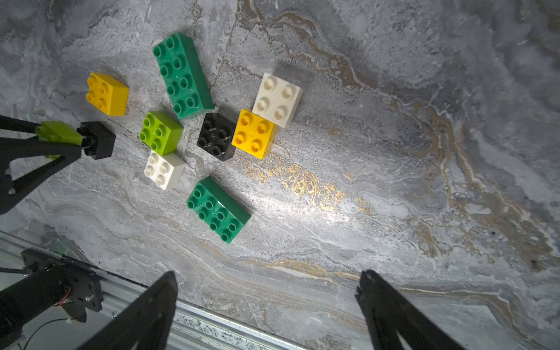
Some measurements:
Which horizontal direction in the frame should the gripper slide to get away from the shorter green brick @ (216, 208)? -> right
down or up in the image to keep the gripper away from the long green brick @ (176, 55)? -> down
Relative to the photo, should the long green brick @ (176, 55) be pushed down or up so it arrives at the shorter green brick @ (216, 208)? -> down
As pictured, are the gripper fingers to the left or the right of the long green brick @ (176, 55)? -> right
